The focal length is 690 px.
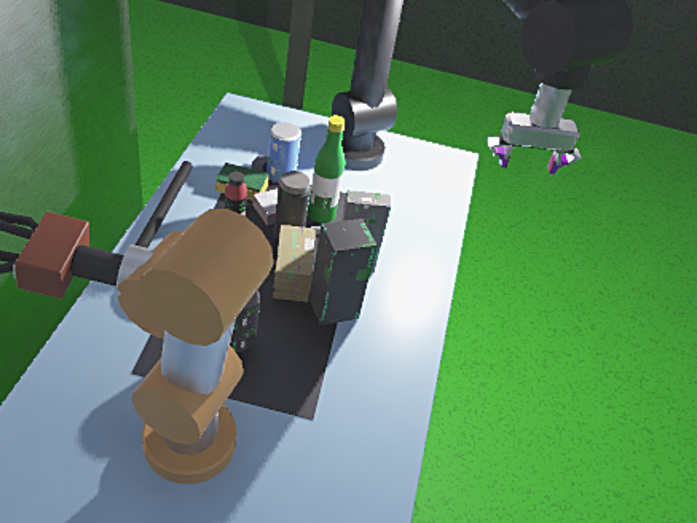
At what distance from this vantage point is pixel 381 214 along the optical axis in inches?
49.83

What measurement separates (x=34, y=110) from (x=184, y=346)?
84.2cm

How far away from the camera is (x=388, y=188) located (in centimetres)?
157.2

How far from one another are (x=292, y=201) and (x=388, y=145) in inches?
18.31

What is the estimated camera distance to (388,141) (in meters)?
1.709

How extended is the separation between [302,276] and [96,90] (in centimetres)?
78.3

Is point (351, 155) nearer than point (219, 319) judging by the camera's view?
No

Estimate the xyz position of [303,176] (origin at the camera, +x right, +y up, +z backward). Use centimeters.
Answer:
(-8.6, 16.2, -132.2)

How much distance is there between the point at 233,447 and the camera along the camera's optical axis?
1015 millimetres

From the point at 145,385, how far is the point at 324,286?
15.95 inches

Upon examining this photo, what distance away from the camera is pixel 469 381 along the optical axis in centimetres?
225.1

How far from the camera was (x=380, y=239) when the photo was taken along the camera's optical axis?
130.9 centimetres

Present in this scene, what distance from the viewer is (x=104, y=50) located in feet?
5.293

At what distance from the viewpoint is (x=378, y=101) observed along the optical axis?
1.517m

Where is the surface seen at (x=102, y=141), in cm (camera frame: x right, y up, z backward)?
(-62.6, 30.8, -172.7)

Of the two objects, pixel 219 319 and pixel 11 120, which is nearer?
pixel 219 319
